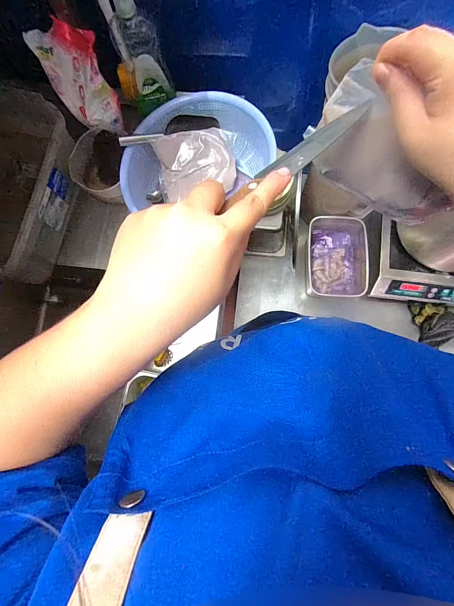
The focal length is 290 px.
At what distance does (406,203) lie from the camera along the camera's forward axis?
0.289m

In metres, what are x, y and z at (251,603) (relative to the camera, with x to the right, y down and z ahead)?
(0.012, 0.147, 0.141)

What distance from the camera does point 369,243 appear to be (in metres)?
0.876

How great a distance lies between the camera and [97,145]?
0.653m

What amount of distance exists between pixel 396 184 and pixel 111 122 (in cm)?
64.2

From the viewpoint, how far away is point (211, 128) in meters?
0.632

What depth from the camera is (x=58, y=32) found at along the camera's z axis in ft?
1.726

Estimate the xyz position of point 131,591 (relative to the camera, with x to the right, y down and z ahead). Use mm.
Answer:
(-45, 135, 135)

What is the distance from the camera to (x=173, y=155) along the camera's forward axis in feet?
2.046

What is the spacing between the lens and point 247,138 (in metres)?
0.638

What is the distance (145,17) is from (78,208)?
1.238 feet

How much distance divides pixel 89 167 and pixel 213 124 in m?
0.295

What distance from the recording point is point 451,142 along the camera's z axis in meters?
0.192

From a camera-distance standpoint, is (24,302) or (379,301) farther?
(379,301)

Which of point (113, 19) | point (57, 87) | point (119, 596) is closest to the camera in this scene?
point (119, 596)

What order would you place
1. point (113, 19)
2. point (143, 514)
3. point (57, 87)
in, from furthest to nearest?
point (57, 87) > point (113, 19) > point (143, 514)

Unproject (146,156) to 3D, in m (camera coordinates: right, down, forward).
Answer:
(-0.172, -0.313, 0.617)

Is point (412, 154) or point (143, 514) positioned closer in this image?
point (143, 514)

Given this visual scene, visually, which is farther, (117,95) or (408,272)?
(408,272)

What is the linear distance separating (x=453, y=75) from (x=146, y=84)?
1.927ft

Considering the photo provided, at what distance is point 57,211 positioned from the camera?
0.612 m

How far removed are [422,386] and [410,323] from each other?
2.686 feet

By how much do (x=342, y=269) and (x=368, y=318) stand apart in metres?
0.187
